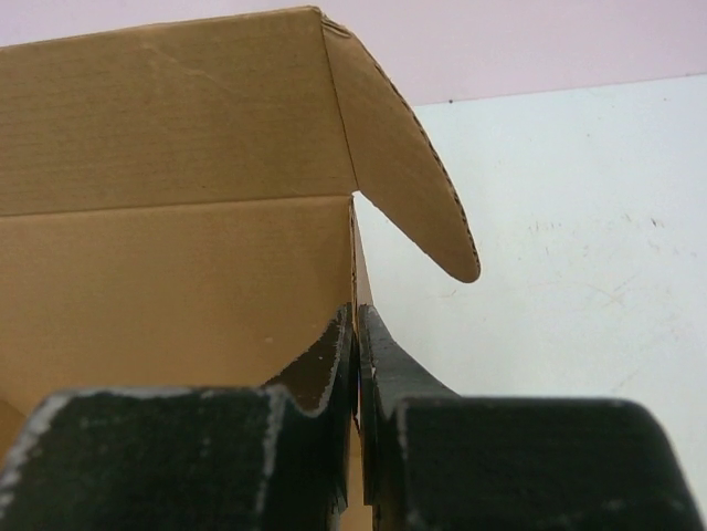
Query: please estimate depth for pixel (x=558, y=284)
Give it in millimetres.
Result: 383
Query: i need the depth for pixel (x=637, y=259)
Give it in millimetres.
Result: 386
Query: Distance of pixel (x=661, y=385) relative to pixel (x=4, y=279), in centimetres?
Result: 41.6
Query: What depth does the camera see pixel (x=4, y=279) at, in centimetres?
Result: 20.1
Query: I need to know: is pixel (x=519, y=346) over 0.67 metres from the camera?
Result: No.
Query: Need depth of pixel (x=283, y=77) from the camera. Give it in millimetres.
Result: 134
